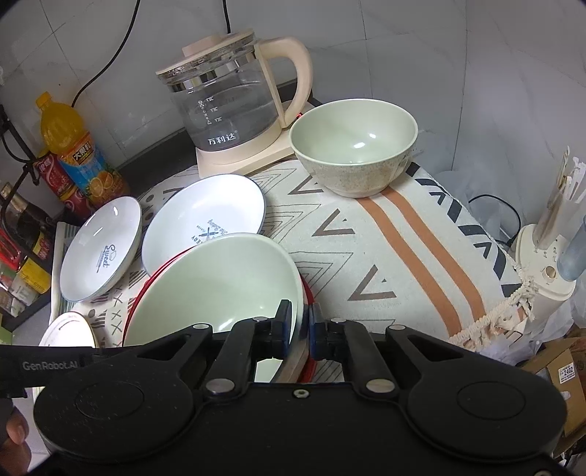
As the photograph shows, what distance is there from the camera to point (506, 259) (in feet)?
0.75

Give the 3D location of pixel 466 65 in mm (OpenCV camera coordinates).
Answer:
(509, -543, 594)

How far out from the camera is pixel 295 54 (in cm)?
29.4

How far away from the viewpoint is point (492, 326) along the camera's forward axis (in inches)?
8.18

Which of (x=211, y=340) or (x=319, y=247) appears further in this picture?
(x=319, y=247)

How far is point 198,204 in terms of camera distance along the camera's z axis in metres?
0.35

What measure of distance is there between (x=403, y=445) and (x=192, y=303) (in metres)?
0.19

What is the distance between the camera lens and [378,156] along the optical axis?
331 millimetres

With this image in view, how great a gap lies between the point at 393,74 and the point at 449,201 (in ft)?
1.53

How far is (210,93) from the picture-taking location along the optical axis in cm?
28.5

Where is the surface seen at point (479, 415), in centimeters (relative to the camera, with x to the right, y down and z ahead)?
(3.7, 3.6, 3.9)

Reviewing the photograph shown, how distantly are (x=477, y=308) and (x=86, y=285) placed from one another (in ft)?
1.71

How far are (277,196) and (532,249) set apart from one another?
0.57 metres

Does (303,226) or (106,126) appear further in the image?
(106,126)

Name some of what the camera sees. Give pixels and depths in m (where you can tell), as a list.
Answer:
- red bowl (133, 311)
- glass kettle (227, 98)
- cloth (385, 256): 0.261 m
- large green bowl (219, 282): 0.200 m
- smaller green bowl (351, 146): 0.348 m

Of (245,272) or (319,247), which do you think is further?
(319,247)

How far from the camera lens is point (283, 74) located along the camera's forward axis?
47.2 centimetres

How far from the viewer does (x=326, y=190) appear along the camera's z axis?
1.097 ft
